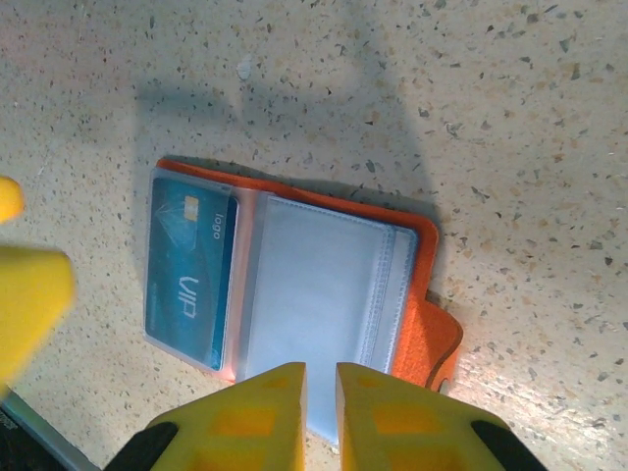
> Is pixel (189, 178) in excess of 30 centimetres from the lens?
Nope.
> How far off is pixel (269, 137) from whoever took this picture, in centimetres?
16.6 centimetres.
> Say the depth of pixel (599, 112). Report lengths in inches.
4.4 inches.
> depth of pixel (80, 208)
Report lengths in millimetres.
240 millimetres.
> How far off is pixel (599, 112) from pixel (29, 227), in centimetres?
33.1 centimetres.
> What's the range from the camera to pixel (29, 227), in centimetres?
27.3 centimetres.
